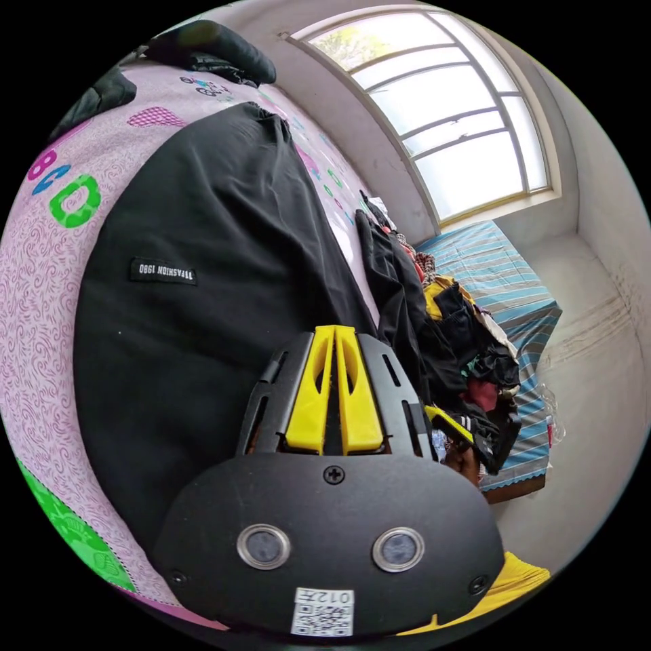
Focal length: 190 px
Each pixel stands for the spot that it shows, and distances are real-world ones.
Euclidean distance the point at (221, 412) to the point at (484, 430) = 78.6 centimeters
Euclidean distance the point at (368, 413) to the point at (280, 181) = 34.0 centimeters
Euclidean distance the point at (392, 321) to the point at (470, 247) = 187.9 centimeters
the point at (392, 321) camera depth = 41.8 centimeters
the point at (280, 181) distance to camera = 24.8 centimeters
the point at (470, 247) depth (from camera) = 150.1 centimeters
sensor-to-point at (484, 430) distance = 48.1 centimeters
